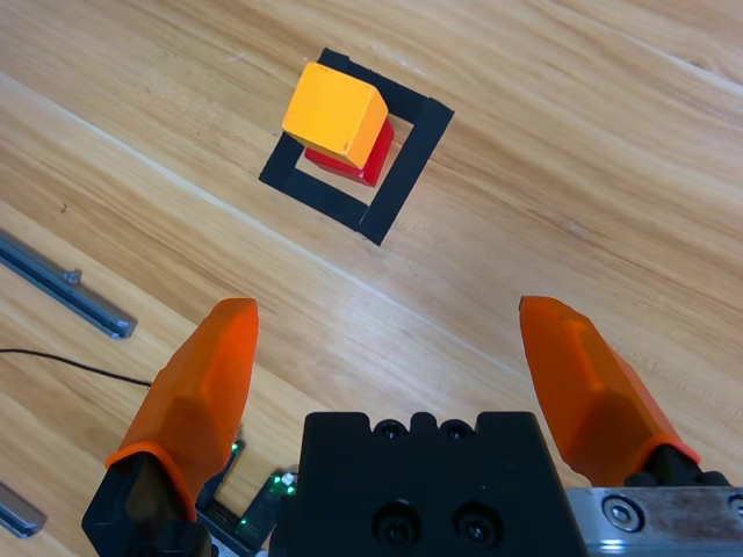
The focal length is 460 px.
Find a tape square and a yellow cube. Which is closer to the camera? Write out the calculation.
Tape square: pixel (399, 174), depth ≈ 31.0 cm
Yellow cube: pixel (336, 113), depth ≈ 23.5 cm
Comparison: 23.5 < 31.0
Answer: yellow cube
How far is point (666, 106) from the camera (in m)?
0.277
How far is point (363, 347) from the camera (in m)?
0.320
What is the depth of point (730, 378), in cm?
27.7
